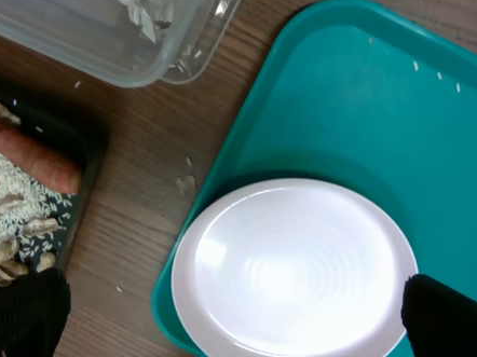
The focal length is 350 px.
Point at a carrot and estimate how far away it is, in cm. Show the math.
Position in the image: (43, 163)
Endpoints: (0, 152), (16, 128)
Apparent size = √((16 - 0)² + (152 - 128)²) = 29 px
Physical size ≈ 2.1 cm
Distance = focal length × physical size / apparent size = 350 × 2.1 / 29 = 25.3 cm
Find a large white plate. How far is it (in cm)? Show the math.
Position in the image: (295, 261)
Endpoints: (173, 268), (417, 268)
Apparent size = 417 - 173 = 244 px
Physical size ≈ 19.0 cm
Distance = focal length × physical size / apparent size = 350 × 19.0 / 244 = 27.3 cm
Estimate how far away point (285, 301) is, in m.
0.296
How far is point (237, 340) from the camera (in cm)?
30.7
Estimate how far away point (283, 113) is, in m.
0.254
